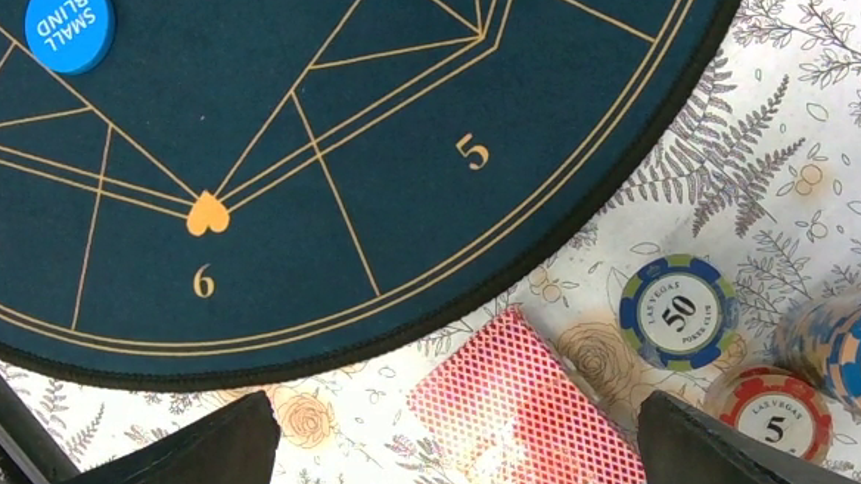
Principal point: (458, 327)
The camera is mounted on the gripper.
Operator: Give the coordinates of the blue disc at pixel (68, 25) relative to where the fingertips meet when the gripper is closed, in millimetres, camera axes x right, y down, z forward.
Robot: (-200, -173, 175)
Operator: What are the camera-frame x, y, z coordinates of the red-backed card deck, in millimetres? The axes are x right, y down, z forward.
Robot: (34, 52, 274)
